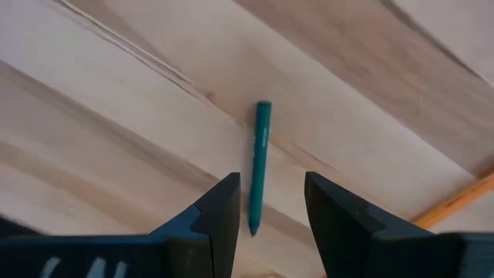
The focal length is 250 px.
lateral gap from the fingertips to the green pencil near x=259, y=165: Left by 0.6 cm.
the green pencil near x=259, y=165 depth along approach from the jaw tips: 3.9 cm.
